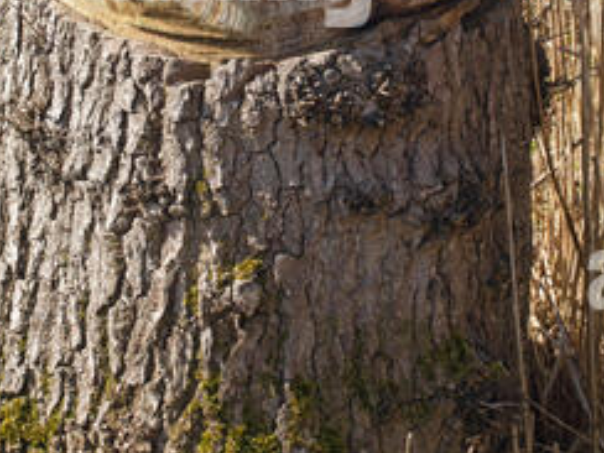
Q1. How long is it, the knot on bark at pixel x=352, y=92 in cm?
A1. 13

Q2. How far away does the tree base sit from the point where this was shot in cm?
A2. 193

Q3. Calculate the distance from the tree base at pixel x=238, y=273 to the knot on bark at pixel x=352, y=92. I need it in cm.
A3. 20

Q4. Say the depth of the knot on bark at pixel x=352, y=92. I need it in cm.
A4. 191

